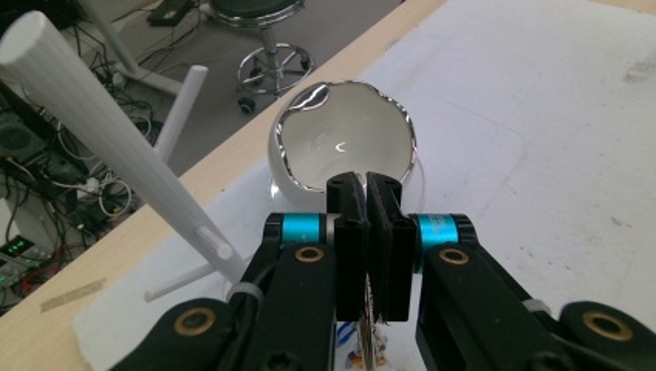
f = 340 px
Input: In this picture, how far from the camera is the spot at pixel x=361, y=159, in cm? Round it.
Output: It's 34 cm away.
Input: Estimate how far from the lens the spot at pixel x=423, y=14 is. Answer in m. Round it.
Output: 0.59 m.
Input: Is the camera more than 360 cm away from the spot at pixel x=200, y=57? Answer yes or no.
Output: no
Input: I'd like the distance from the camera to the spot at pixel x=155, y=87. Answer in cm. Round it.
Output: About 154 cm.
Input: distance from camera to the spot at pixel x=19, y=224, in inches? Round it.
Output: Its depth is about 43 in.
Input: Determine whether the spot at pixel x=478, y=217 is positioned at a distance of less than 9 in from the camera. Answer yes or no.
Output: no
